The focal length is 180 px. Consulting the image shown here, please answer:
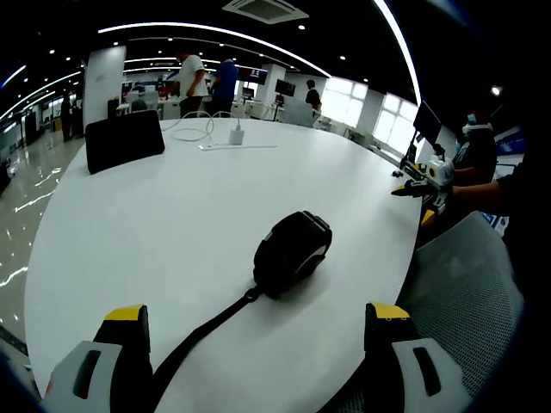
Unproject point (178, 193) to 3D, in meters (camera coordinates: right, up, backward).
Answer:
(-0.158, 0.044, -0.305)

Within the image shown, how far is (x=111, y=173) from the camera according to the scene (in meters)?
0.307

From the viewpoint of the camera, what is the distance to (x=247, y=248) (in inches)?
9.59

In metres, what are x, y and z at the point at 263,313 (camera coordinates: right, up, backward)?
(-0.002, -0.101, -0.175)

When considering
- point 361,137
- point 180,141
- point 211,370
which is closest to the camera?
point 211,370

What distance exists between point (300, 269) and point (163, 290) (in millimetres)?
146

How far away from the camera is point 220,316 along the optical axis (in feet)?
0.526

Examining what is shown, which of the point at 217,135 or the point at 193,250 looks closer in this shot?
the point at 193,250

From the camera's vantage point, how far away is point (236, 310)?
170mm

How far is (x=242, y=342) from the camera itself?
14.5 cm

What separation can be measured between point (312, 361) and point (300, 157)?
61.9 centimetres

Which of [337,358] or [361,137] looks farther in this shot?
[361,137]

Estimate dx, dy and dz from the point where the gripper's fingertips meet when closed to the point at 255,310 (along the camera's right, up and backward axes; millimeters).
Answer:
(-15, -39, -61)

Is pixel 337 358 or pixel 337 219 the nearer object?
pixel 337 358

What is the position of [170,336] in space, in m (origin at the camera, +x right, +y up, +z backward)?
(-0.090, -0.113, -0.129)

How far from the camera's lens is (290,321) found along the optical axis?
173 millimetres

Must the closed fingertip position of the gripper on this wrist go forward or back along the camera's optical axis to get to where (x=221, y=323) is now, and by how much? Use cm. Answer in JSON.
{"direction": "forward", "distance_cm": 4.1}

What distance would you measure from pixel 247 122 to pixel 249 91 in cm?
296.3

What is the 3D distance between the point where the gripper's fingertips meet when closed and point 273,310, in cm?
7.7

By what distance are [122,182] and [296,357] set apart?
0.416m

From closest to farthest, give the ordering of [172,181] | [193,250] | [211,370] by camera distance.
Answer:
[211,370] → [193,250] → [172,181]

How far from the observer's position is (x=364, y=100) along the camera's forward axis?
413.4 cm

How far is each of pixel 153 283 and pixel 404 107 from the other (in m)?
6.038

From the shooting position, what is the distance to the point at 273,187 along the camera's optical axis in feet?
1.295

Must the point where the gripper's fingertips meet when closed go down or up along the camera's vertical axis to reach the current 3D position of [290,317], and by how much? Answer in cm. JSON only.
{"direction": "down", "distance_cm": 5.0}

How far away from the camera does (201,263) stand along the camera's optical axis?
206mm

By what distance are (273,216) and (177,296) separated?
19.9 cm
